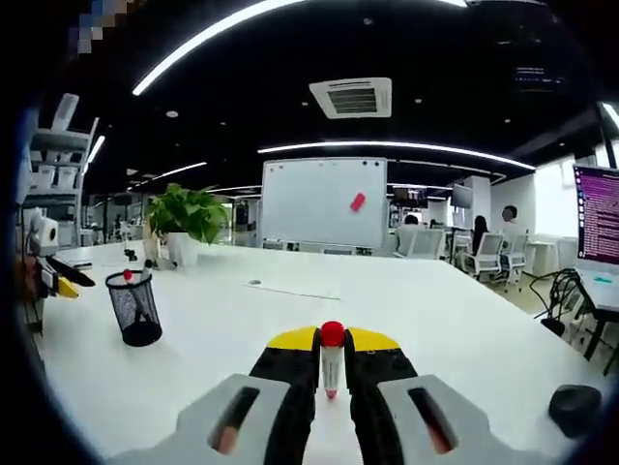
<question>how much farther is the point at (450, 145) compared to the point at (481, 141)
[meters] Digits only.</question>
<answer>0.54</answer>
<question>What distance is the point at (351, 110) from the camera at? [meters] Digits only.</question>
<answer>2.56</answer>
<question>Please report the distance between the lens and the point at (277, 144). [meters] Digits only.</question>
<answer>4.19</answer>
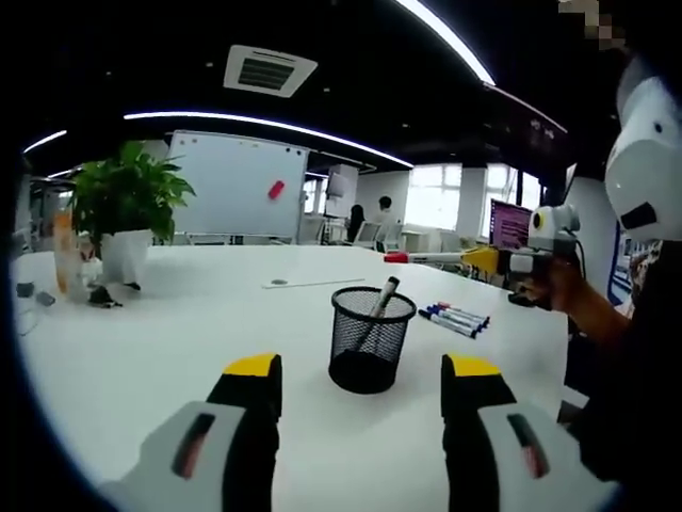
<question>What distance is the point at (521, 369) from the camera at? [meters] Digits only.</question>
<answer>0.25</answer>
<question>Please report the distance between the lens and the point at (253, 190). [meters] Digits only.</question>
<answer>1.26</answer>
